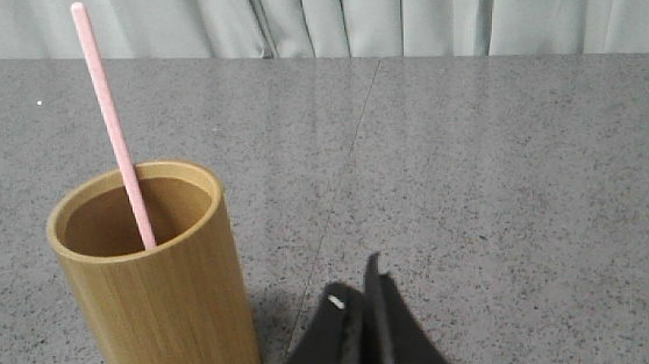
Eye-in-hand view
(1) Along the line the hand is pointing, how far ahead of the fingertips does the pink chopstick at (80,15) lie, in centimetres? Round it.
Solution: 20
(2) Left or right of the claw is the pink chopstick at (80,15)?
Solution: left
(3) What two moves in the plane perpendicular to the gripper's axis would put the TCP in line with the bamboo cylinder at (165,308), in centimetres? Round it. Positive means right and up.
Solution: (-9, -8)
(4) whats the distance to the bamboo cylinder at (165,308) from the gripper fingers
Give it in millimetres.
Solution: 176
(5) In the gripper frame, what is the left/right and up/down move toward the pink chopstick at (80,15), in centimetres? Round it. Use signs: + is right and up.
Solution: (-14, 4)
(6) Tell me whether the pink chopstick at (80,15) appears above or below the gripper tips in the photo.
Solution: above
